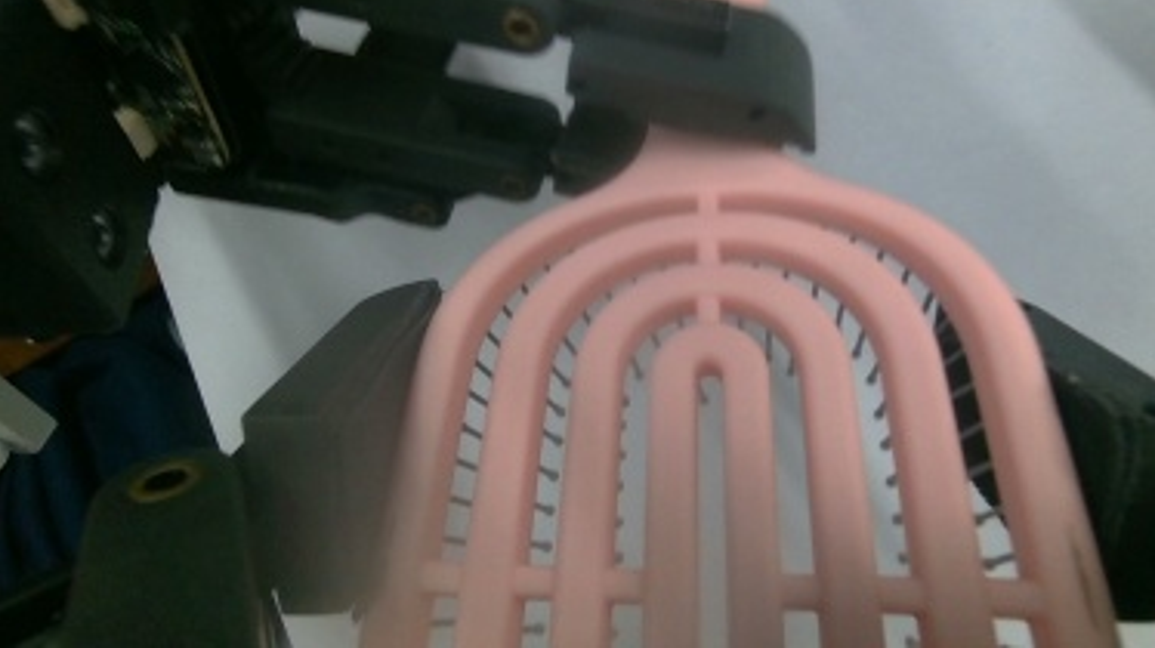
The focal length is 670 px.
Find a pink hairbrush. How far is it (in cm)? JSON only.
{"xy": [677, 347], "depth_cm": 7.0}
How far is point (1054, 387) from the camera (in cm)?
7.0
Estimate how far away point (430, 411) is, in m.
0.076
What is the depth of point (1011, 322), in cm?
7.0
